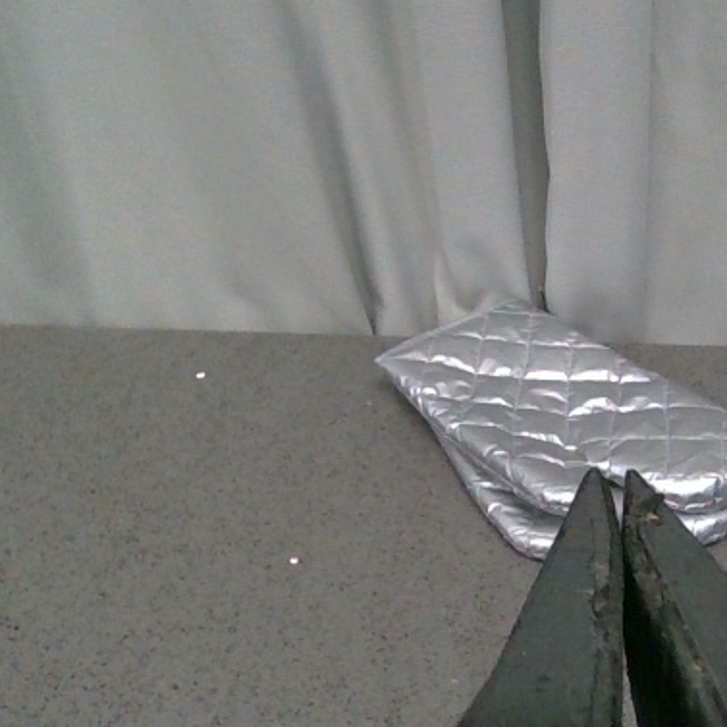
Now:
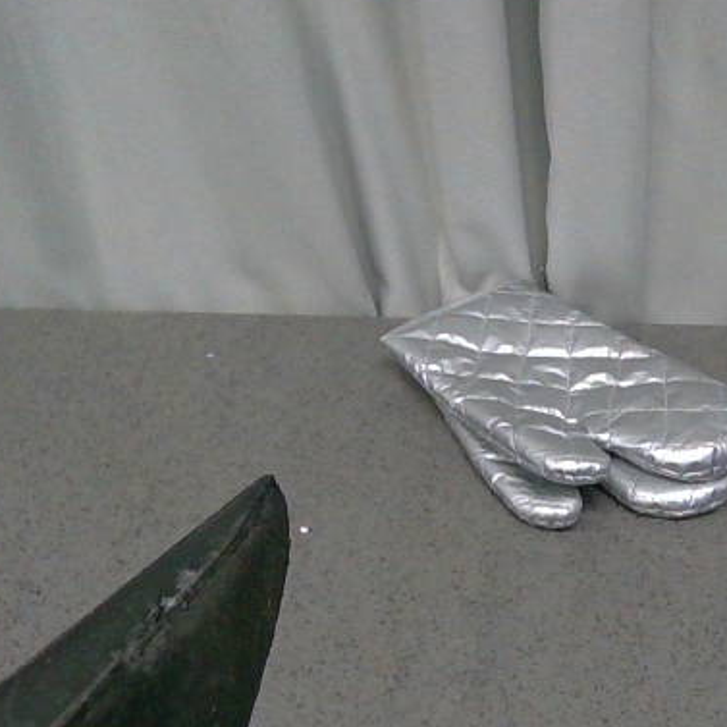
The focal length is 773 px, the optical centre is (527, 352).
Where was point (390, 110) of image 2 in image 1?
[386, 126]
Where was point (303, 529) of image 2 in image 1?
[293, 560]
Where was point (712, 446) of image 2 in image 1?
[715, 477]
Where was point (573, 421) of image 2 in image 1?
[572, 448]
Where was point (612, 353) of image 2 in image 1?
[611, 377]
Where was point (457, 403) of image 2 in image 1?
[453, 429]
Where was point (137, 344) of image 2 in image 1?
[126, 362]
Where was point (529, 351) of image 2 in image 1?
[527, 374]
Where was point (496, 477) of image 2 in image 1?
[492, 506]
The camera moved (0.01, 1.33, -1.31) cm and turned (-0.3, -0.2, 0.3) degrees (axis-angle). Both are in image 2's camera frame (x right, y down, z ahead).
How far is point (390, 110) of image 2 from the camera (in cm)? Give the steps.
Same point in image 1: (386, 126)
Lens distortion: small
Without the rotation = (386, 126) rotated by (0.3, 0.2, -0.3) degrees = (387, 122)
Disparity in y = 122 - 110 = 12 px
Pixels from centre = 122 - 352 = -230 px
Depth = (focal length * move down - pixels from centre * move ahead) / disparity = (773 * 1.33 - (-230) * (-1.31)) / 12 = (1028.09 - 301.3) / 12 = 726.79 / 12 = 60.6 cm
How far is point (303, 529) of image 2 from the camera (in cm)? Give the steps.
Same point in image 1: (293, 560)
Lens distortion: small
Without the rotation = (293, 560) rotated by (0.3, 0.2, -0.3) degrees = (297, 557)
Disparity in y = 557 - 529 = 28 px
Pixels from centre = 557 - 352 = 205 px
Depth = (focal length * move down - pixels from centre * move ahead) / disparity = (773 * 1.33 - 205 * (-1.31)) / 28 = (1028.09 - (-268.55)) / 28 = 1296.64 / 28 = 46.3 cm
